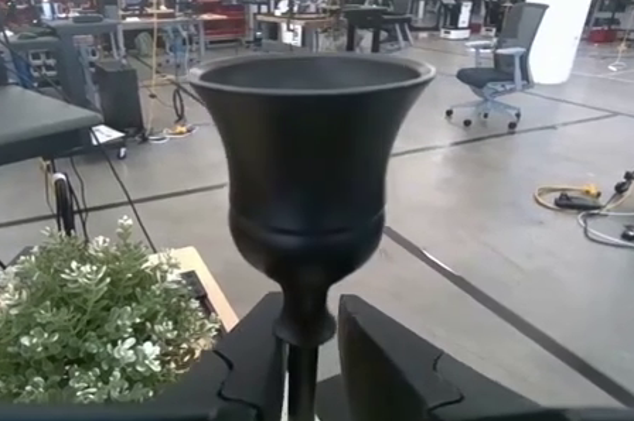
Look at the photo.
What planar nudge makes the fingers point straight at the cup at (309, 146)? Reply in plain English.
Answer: For a straight-on approach to the cup at (309, 146), shift the end effector 0.004m left and 0.043m up.
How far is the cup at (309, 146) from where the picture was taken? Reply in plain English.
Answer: Along the camera's viewing axis, the cup at (309, 146) is 0.072m out.
